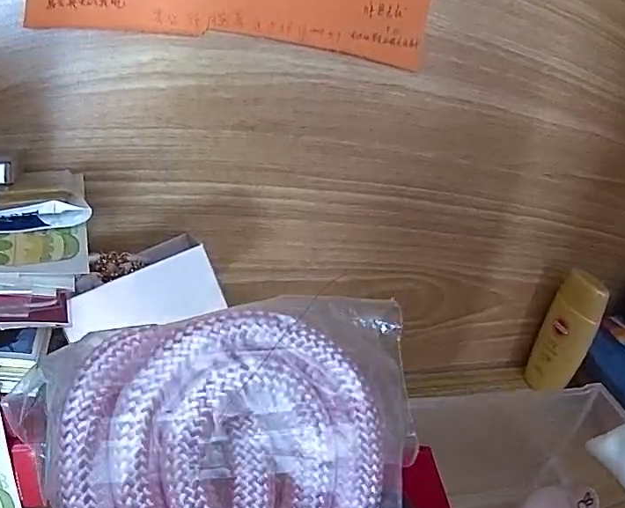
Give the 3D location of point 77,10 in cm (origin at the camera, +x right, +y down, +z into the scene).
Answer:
(-10.5, -12.2, 22.4)

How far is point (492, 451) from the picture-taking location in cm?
27.6

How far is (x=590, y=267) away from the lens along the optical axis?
1.379ft

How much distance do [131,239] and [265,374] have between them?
20.1 centimetres

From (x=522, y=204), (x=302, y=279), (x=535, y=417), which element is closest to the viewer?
(x=535, y=417)

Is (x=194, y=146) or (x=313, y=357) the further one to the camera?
(x=194, y=146)

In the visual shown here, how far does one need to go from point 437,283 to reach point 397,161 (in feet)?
0.319

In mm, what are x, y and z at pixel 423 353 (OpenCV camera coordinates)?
(84, 72, 394)

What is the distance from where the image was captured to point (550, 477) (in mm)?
303

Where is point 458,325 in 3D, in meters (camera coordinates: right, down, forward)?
(0.110, 0.050, 0.396)

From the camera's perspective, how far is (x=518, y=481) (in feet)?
0.987

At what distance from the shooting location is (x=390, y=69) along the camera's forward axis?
294mm

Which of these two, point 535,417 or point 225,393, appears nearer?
point 225,393

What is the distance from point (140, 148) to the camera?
0.267 m

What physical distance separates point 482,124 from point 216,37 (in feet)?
0.565

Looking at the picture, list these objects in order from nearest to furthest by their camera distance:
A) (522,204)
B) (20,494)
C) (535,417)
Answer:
(20,494), (535,417), (522,204)

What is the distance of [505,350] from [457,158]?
0.591ft

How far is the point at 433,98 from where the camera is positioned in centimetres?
31.0

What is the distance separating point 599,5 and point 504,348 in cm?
28.1

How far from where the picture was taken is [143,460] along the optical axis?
8.8 centimetres

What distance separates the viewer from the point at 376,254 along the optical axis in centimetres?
34.4

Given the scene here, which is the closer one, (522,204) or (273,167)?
(273,167)

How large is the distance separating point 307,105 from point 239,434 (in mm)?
223
